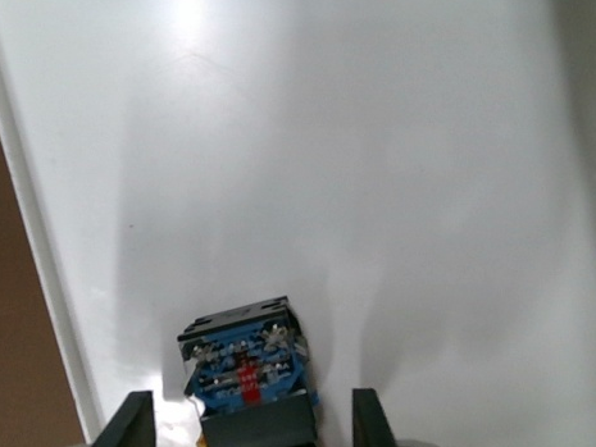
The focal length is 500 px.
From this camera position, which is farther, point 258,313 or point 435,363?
point 435,363

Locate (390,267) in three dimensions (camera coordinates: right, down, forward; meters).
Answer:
(0.032, 0.015, 0.174)

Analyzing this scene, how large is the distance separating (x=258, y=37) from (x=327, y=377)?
120mm

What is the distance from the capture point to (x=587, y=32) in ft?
0.556

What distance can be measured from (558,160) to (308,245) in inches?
3.60

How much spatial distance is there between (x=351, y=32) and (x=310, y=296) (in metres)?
0.091

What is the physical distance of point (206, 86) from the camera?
6.53 inches

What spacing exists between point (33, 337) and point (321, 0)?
6.11 inches

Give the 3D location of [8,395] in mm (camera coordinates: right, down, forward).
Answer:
(-107, 64, 178)

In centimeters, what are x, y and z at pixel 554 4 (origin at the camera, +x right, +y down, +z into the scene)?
(8.6, -7.4, 16.8)

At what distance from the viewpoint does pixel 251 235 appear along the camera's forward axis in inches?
6.73

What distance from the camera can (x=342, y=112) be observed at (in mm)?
169

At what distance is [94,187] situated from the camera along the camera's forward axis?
6.58 inches

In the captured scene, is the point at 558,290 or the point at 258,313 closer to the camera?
the point at 258,313

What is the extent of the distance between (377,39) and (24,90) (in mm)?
119

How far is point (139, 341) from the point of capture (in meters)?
0.172

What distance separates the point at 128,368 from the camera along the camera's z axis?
0.173m

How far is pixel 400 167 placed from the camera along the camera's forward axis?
171 mm

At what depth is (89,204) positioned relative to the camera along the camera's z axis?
0.550ft

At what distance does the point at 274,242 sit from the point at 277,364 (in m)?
0.043
